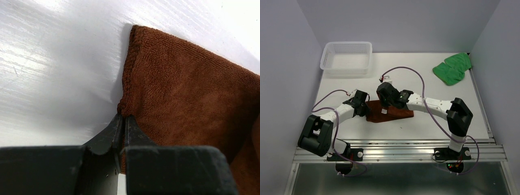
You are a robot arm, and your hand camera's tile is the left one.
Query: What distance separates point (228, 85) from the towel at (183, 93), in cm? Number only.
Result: 5.4
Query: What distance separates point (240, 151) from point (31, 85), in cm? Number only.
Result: 24.9
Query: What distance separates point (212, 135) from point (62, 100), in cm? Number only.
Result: 16.9
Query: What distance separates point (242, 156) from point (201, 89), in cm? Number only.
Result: 12.6
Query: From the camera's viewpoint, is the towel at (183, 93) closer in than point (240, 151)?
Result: yes
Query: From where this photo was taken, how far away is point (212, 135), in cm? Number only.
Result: 18.8
